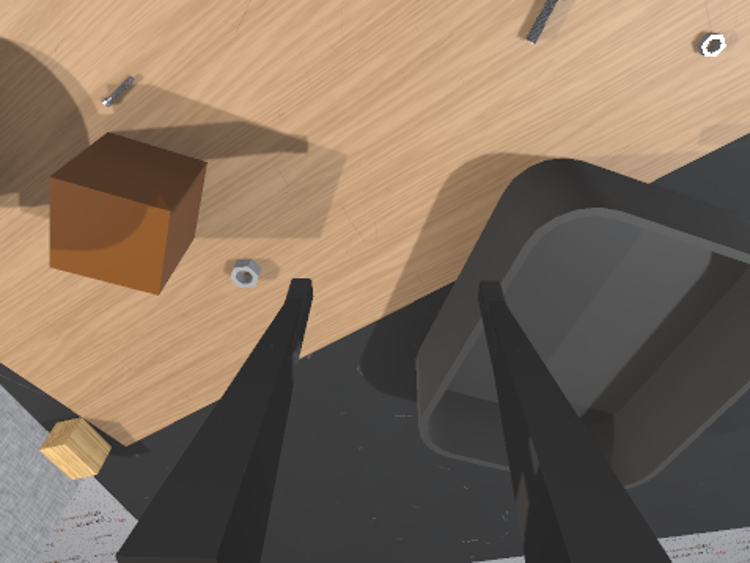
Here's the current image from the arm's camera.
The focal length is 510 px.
The forward distance from the fingertips along the gripper's axis to the bolt at (547, 10) is eleven centimetres.
The along-axis distance from the fingertips to the point at (8, 375) works out to twelve centimetres.
From the hand's current position, the block at (125, 213) is to the left.
Relative to where the gripper currently aims, the nut at (714, 49) lies fifteen centimetres to the right and six centimetres up.
Measured at the fingertips, my distance to the block at (76, 448) is thirty-five centimetres.
The lateral offset of the bolt at (547, 10) from the gripper fingertips is seven centimetres to the right.
